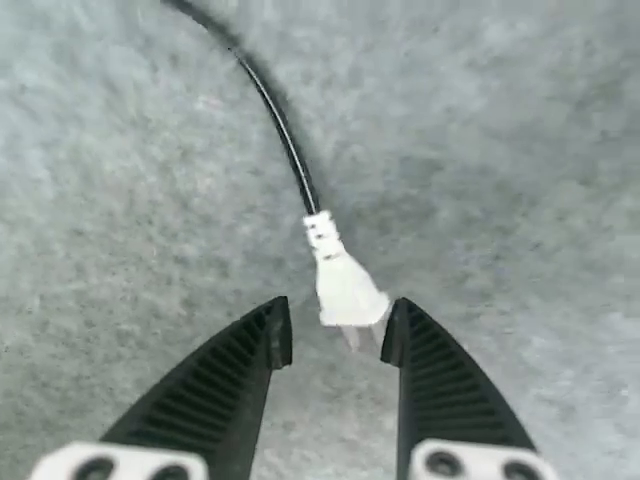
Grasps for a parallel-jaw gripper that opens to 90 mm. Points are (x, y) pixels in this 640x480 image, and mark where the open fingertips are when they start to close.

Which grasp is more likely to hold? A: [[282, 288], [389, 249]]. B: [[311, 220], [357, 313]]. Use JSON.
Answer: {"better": "A", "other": "too_narrow"}

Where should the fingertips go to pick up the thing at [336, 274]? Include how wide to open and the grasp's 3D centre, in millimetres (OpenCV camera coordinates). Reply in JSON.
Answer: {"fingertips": [[276, 281], [379, 225]], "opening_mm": 41, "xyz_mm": [-1, 5, 156]}

